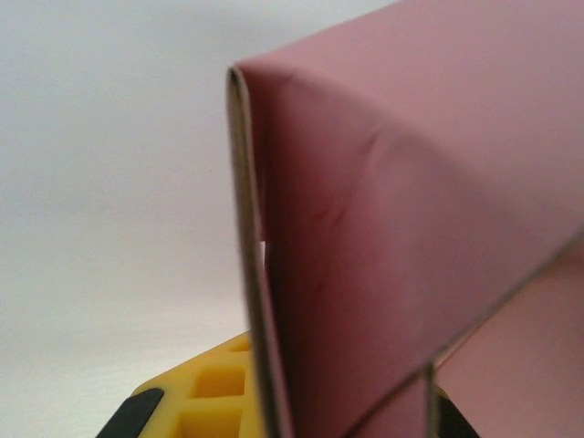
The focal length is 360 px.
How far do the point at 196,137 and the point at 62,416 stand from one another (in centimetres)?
20.6

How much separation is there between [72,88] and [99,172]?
0.224 feet

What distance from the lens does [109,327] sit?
0.227 m

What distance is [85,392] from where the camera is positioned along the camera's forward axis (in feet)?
0.699

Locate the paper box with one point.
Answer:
[411, 229]

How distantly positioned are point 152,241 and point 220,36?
19.8cm

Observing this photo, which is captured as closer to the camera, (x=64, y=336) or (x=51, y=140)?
(x=64, y=336)

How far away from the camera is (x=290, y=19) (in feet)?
1.188

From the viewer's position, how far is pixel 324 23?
1.247 ft

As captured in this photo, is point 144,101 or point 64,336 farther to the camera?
point 144,101

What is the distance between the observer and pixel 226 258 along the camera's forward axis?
27.0 centimetres

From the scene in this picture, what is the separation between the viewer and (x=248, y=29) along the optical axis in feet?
1.107

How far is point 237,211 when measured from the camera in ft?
0.939

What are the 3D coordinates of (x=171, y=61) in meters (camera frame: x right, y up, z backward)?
(-0.098, 0.131, -0.296)

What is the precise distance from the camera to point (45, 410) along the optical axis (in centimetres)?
20.4

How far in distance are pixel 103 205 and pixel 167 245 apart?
0.166 feet

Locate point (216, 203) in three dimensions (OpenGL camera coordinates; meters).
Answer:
(-0.056, 0.012, -0.279)

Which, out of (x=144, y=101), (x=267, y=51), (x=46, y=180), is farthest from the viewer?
(x=267, y=51)
